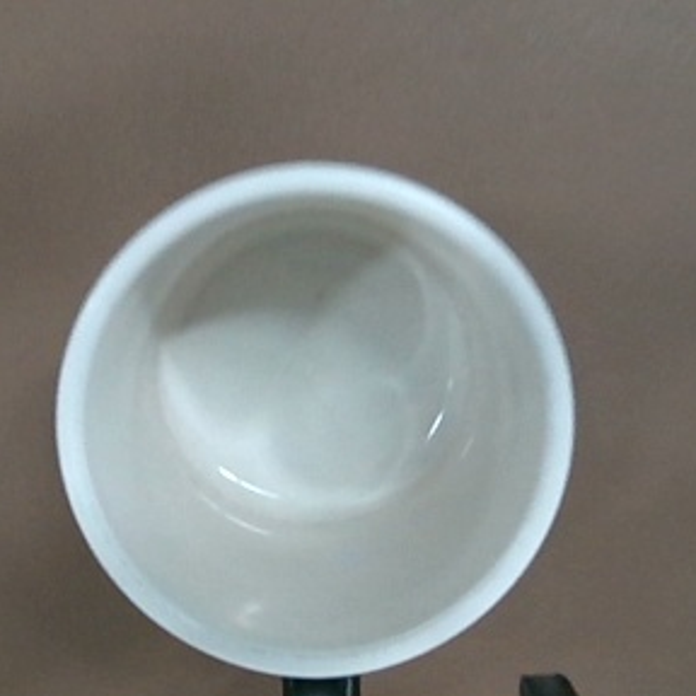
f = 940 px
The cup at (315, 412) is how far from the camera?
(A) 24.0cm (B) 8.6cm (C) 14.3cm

(A) 24.0cm

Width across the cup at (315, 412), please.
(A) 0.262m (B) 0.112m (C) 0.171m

(B) 0.112m

